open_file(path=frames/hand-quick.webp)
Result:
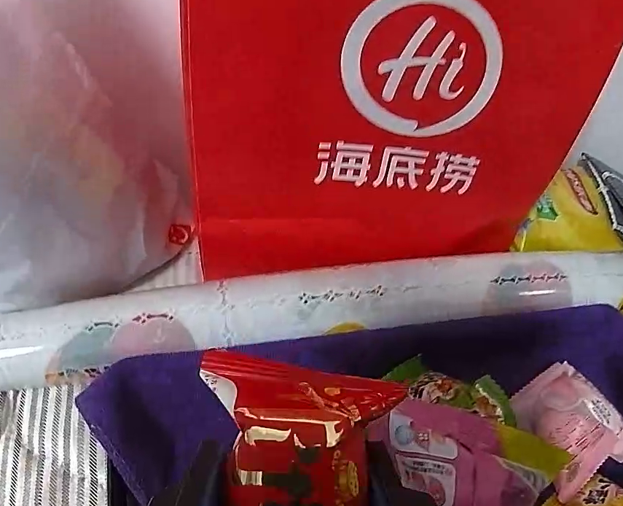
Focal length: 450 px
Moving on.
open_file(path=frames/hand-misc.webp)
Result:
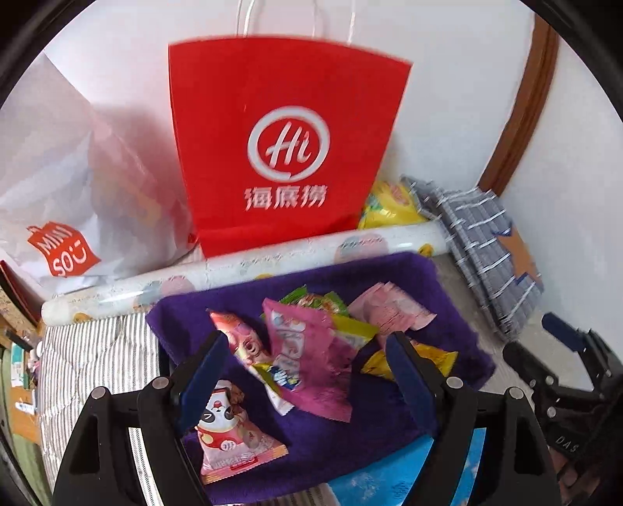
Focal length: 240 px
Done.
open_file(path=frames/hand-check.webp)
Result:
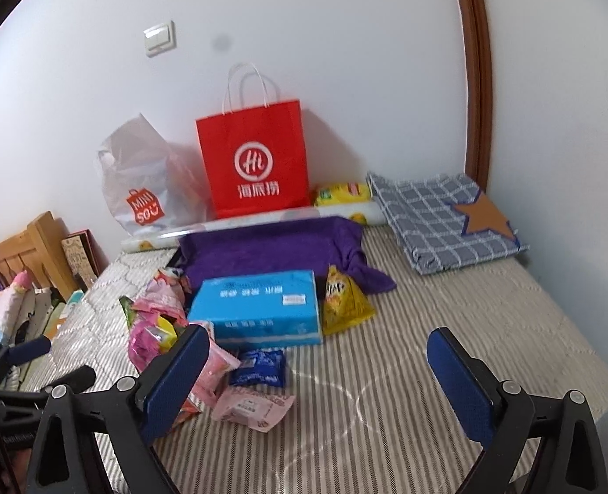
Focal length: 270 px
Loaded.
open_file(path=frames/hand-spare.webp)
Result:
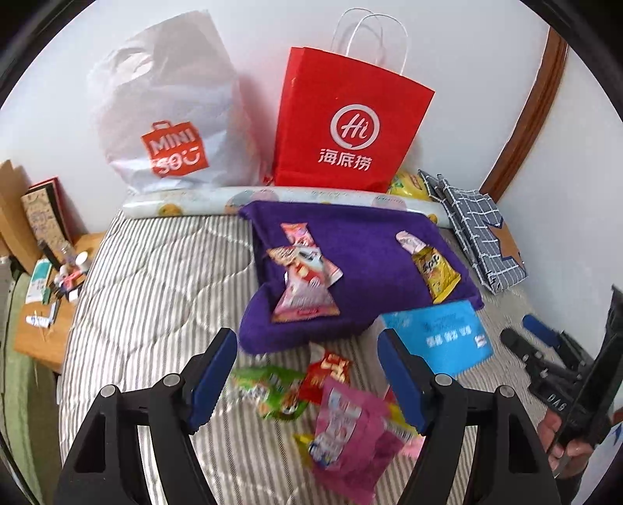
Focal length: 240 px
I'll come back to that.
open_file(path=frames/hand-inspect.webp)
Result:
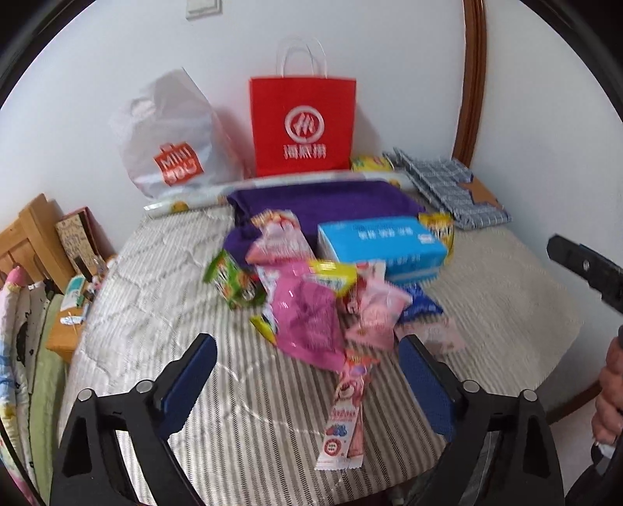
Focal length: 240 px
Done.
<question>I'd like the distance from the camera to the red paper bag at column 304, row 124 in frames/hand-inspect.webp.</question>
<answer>453 mm</answer>
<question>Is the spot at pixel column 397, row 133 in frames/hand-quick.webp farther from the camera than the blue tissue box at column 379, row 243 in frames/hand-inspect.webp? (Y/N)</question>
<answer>N</answer>
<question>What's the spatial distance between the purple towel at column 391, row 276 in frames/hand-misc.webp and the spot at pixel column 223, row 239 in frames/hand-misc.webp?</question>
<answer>225 mm</answer>
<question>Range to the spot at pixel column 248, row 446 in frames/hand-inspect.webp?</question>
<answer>155 mm</answer>
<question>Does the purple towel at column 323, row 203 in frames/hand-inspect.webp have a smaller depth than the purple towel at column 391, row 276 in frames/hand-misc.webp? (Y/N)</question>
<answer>N</answer>
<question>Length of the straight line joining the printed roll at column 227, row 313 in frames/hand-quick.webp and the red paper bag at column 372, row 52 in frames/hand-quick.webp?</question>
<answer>145 mm</answer>
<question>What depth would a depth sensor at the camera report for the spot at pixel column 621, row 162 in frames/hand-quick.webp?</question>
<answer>420 mm</answer>
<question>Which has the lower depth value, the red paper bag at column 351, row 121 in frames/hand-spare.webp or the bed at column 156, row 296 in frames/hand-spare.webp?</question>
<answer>the bed</answer>
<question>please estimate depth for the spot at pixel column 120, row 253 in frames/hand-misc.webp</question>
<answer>206 mm</answer>
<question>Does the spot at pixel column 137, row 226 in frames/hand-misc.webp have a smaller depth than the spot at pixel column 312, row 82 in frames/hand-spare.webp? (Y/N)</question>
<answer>Y</answer>
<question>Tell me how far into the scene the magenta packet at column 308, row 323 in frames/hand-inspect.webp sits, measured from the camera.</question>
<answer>206 mm</answer>
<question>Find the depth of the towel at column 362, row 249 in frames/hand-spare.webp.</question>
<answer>364 mm</answer>
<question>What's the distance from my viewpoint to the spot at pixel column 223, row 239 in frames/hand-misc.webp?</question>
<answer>289 mm</answer>
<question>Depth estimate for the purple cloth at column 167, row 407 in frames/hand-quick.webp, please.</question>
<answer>197 mm</answer>
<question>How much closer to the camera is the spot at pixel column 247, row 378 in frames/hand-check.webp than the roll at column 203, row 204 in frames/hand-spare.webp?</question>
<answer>69 mm</answer>
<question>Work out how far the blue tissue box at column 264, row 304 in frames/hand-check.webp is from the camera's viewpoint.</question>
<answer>298 mm</answer>
